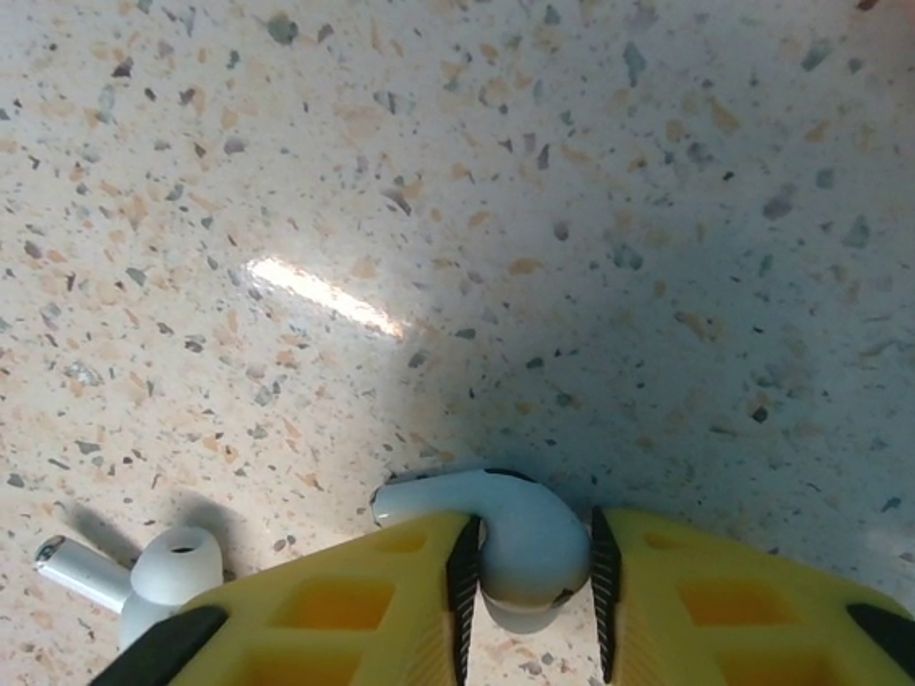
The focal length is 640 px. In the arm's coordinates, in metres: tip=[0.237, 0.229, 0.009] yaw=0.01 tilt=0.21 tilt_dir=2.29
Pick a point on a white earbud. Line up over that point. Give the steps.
White earbud: pixel (516, 532)
Spot straight below the gripper: (531, 539)
Gap right in the image ≈ -0.001 m
Gap up in the image ≈ 0.007 m
Image right, in the arm's axes = (cos(yaw), sin(yaw)) = (cos(0.01), sin(0.01)) = (1.000, 0.010)
Image up, in the arm's axes = (-sin(yaw), cos(yaw)) = (-0.010, 1.000)
Move = gap right · image right + gap up · image up = -0.001 · (1.000, 0.010) + 0.007 · (-0.010, 1.000) = (-0.001, 0.007) m
Target = tip + move = (0.237, 0.229) + (-0.001, 0.007) = (0.236, 0.236) m
Length of the move = √((-0.001)² + 0.007²) = 0.007 m
Lined up to begin with (within 0.02 m)? 0.007 < 0.02, so yes
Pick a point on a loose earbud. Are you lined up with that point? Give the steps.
Loose earbud: pixel (138, 573)
Spot straight below the gripper: (531, 539)
Gap right in the image ≈ -0.060 m
Gap up in the image ≈ -0.007 m
Image right, in the arm's axes = (cos(yaw), sin(yaw)) = (cos(0.01), sin(0.01)) = (1.000, 0.010)
Image up, in the arm's axes = (-sin(yaw), cos(yaw)) = (-0.010, 1.000)
Move = gap right · image right + gap up · image up = -0.060 · (1.000, 0.010) + (-0.007) · (-0.010, 1.000) = (-0.060, -0.008) m
Target = tip + move = (0.237, 0.229) + (-0.060, -0.008) = (0.177, 0.221) m
Length of the move = √((-0.060)² + (-0.008)²) = 0.061 m
Lined up (within 0.02 m)? 0.061 ≥ 0.02, so no
